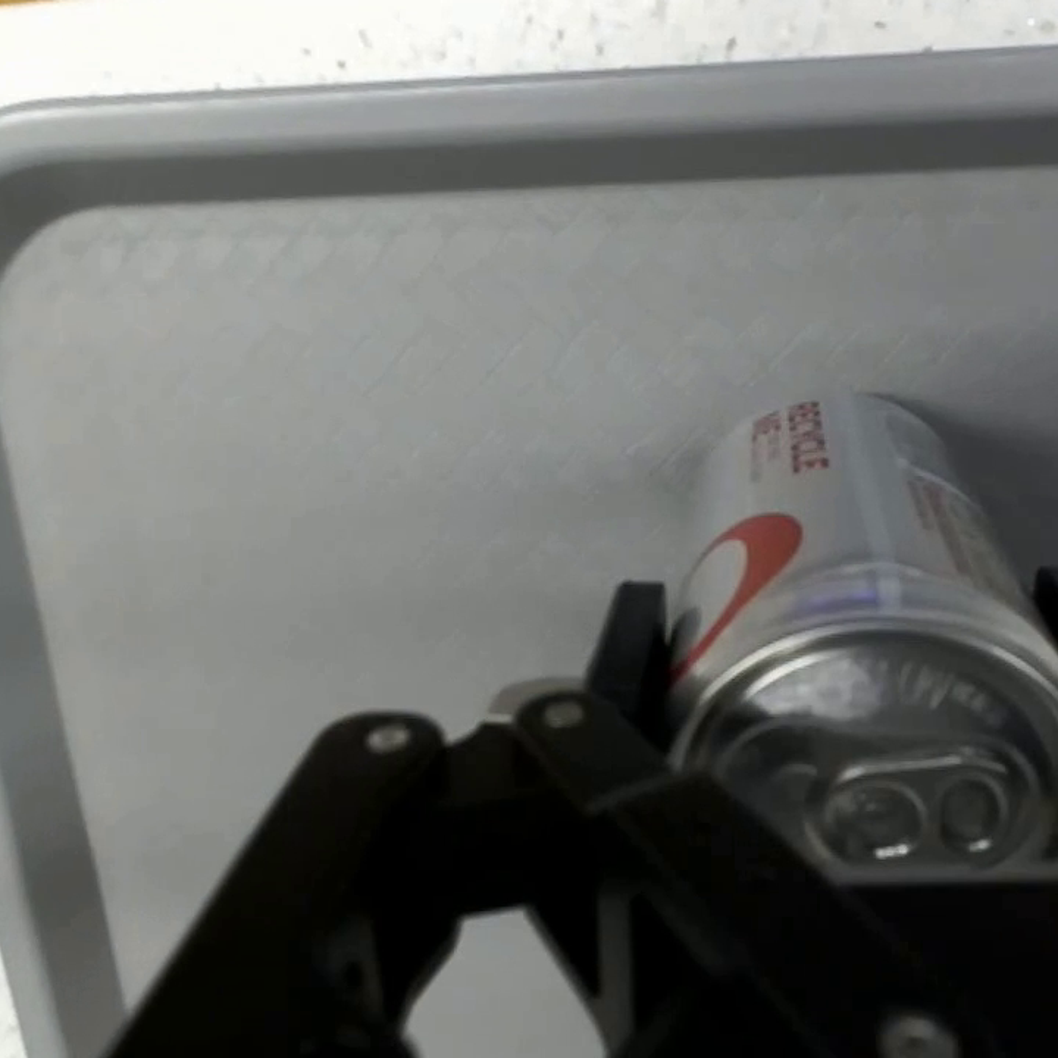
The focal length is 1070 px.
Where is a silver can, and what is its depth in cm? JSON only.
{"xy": [872, 703], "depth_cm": 13.1}
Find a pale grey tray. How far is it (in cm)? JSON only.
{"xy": [318, 350], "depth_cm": 23.4}
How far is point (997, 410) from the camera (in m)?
0.223
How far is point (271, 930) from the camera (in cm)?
8.8
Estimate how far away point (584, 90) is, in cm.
19.8
